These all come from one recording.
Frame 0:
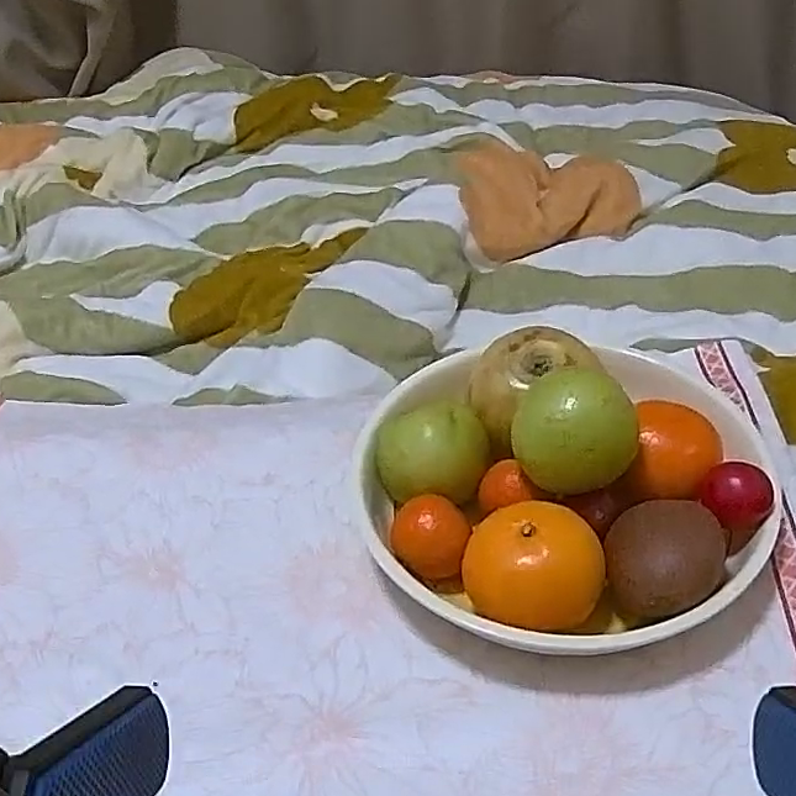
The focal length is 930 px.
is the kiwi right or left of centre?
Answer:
right
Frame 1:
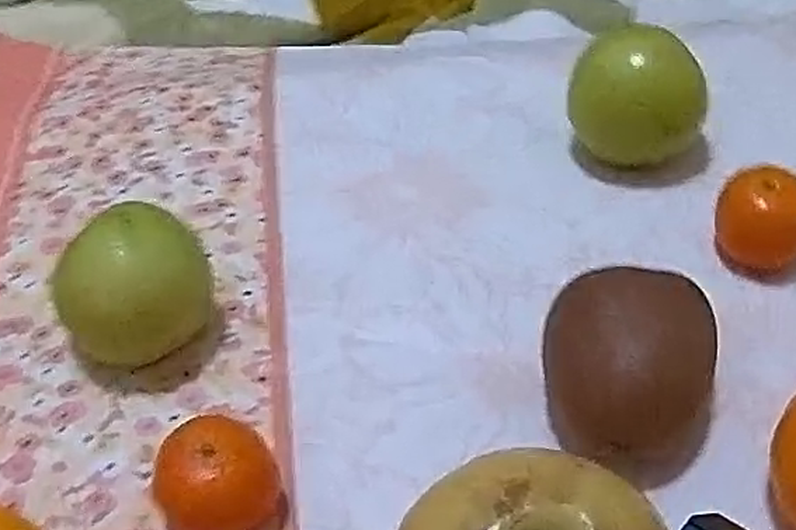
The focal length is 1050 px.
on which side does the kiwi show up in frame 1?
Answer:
right
